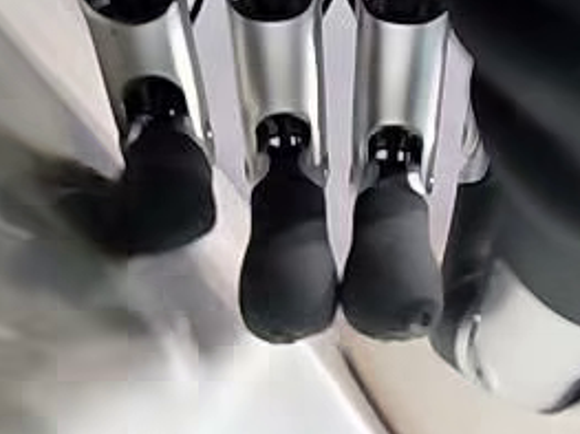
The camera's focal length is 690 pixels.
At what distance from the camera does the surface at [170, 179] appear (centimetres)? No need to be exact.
I'd estimate 13cm.

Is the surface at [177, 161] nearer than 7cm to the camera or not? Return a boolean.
False

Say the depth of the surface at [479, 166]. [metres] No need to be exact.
0.11m, roughly.

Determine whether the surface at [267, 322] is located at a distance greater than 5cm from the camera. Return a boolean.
True

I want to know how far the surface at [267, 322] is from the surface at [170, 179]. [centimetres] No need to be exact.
Estimated: 3cm.

